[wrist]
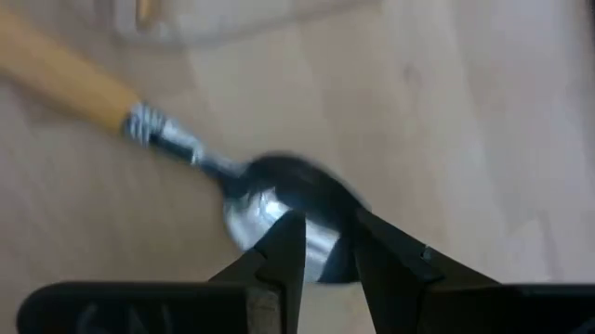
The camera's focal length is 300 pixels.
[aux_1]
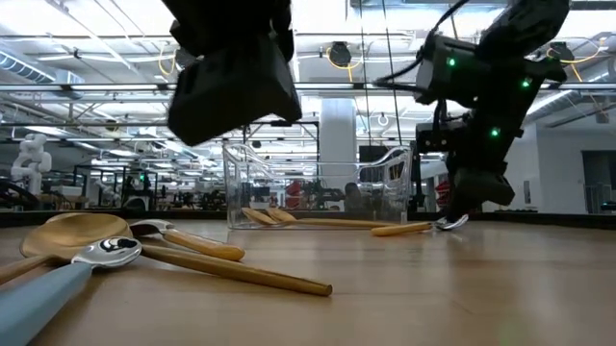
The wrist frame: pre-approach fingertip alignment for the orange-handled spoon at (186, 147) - left by 4.9 cm; up by 2.6 cm
